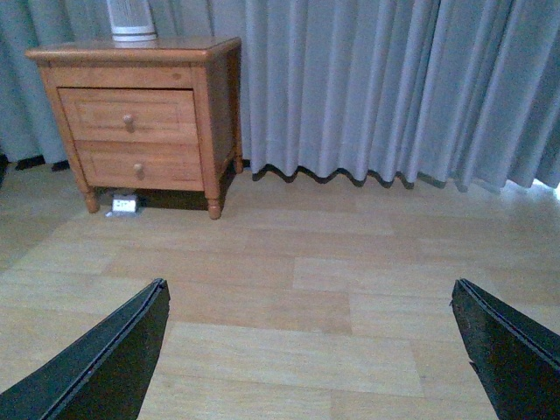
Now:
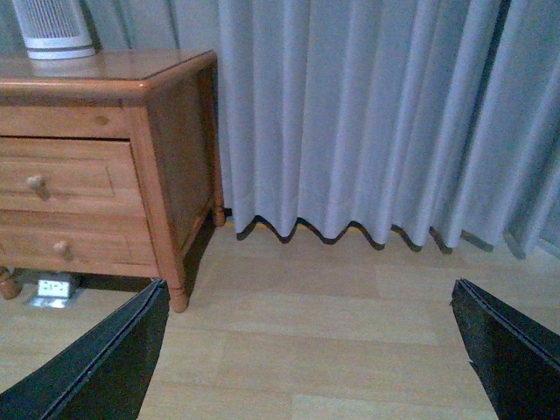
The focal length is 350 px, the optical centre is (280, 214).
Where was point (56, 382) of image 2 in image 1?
on the gripper
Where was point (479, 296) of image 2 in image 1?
on the gripper
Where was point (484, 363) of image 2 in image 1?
on the gripper
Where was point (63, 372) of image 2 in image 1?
on the gripper
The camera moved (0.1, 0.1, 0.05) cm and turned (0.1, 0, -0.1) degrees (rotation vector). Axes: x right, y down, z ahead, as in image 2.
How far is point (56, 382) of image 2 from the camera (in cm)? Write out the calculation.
Same point in image 1: it moves with the camera, so can't triangulate
Depth by eye ≈ 6.3 cm
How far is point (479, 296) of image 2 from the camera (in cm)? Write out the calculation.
Same point in image 1: it moves with the camera, so can't triangulate
Depth by eye ≈ 8.9 cm
